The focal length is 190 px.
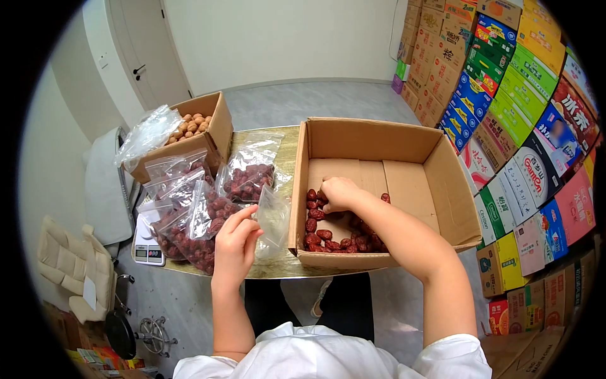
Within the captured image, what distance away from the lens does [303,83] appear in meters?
2.327

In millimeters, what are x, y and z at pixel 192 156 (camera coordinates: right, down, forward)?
(-337, -98, 464)

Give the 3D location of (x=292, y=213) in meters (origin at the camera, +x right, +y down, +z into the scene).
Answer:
(-0.036, 0.041, 0.349)

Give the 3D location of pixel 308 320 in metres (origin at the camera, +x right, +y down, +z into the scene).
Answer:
(-0.023, 0.704, 0.890)

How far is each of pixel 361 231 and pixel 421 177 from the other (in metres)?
0.295

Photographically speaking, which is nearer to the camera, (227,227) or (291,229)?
(227,227)

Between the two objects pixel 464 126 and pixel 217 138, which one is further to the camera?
pixel 464 126

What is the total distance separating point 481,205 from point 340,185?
4.588 feet

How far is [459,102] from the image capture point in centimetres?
119.7

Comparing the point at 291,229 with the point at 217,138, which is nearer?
the point at 291,229

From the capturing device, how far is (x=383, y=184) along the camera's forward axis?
558mm

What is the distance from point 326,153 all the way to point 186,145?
0.405 meters

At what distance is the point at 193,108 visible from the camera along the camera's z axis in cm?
56.7

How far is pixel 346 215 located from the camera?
48.4 cm

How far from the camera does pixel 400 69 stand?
6.390 ft

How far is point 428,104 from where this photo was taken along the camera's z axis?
1.630 metres

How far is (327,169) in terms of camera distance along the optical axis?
22.62 inches

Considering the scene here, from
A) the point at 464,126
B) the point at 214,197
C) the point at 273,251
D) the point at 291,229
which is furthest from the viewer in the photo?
the point at 464,126

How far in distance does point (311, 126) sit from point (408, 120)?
1846mm

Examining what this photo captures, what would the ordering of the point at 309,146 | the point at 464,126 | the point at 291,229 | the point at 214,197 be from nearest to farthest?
the point at 291,229
the point at 214,197
the point at 309,146
the point at 464,126

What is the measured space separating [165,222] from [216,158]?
242 millimetres

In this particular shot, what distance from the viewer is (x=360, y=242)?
1.403ft

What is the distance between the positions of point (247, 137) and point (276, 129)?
0.111m
